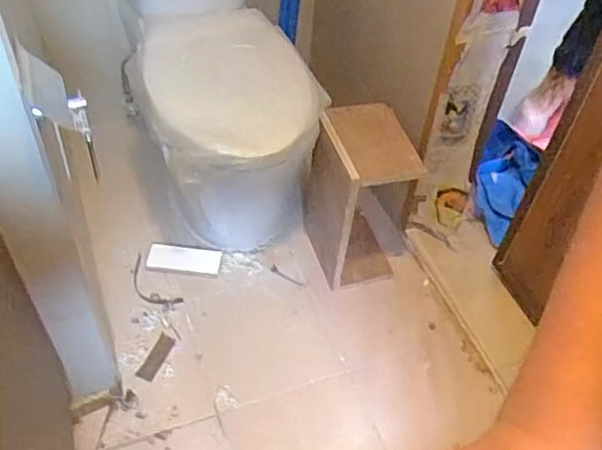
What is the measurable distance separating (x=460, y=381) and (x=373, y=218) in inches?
18.10

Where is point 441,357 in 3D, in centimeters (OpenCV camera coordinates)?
(32.3, 30.6, 140.4)

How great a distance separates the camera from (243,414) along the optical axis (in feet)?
4.277

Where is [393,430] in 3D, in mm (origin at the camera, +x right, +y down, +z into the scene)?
(198, 442, 1308)

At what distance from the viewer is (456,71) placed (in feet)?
4.160

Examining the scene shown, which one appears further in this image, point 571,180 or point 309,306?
point 309,306

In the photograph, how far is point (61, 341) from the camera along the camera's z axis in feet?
3.631

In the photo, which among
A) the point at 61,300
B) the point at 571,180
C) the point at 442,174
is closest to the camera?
the point at 61,300

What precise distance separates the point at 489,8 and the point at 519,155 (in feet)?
1.990

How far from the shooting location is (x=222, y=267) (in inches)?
61.29

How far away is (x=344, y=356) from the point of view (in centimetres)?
140.7

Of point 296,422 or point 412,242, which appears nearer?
point 296,422

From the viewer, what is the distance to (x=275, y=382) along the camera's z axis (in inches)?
53.35

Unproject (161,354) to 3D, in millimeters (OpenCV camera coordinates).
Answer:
(-316, 296, 1385)

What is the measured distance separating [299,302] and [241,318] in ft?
0.489

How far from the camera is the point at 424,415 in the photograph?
1328 millimetres

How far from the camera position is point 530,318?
4.594ft

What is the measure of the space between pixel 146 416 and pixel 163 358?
142mm

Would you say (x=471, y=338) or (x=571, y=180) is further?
(x=471, y=338)

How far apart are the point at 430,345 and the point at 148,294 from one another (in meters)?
0.684

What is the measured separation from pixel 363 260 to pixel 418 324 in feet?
0.678

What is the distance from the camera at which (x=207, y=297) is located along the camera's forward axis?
1499 millimetres

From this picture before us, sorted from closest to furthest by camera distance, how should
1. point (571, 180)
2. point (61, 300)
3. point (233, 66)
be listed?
1. point (61, 300)
2. point (571, 180)
3. point (233, 66)
